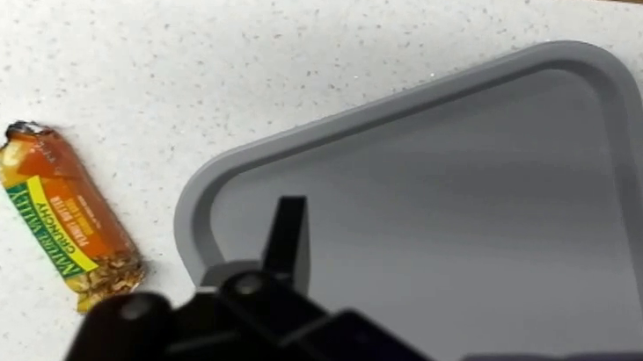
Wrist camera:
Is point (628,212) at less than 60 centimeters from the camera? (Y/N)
Y
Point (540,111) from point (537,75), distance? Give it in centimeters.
Approximately 2.4 centimeters.
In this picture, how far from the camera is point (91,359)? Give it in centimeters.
9.8 centimeters, roughly.
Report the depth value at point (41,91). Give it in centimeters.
Depth: 38.7 centimeters.
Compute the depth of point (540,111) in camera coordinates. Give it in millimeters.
403 millimeters or so.
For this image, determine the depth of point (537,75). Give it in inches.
Point (537,75) sits about 15.5 inches away.
